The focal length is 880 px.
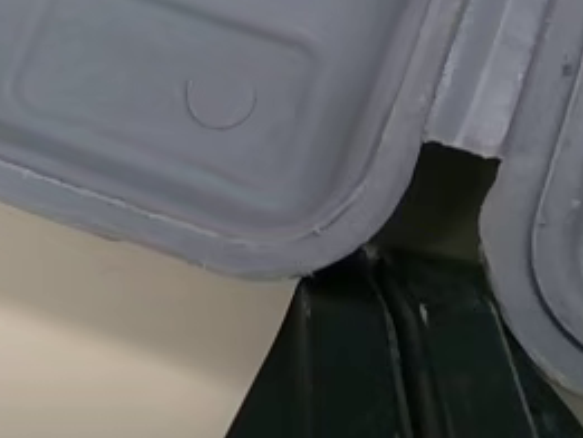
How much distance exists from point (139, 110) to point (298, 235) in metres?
0.028

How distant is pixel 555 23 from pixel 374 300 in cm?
3.2

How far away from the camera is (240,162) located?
3.81 inches

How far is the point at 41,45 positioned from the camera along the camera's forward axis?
4.01 inches

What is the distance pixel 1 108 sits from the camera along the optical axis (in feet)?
0.330

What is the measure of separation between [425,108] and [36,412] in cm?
5.7

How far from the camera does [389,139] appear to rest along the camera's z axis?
8.4 cm

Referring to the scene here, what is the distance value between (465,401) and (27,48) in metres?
0.066

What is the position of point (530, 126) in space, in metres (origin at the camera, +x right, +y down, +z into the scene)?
(0.023, -0.009, 0.083)

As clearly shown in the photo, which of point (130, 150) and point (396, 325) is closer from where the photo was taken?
point (396, 325)

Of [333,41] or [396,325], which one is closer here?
[396,325]

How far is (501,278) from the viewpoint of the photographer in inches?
3.10

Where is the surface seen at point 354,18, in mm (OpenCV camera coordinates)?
(7, -23, 99)

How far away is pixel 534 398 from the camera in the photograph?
69 mm

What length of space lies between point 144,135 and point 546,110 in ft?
0.143

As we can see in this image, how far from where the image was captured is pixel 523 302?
7.9cm

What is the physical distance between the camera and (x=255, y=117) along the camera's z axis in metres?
0.098

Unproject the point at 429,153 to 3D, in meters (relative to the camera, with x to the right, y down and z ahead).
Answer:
(0.014, -0.007, 0.092)

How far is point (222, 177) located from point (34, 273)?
0.026m

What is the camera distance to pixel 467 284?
8.1cm
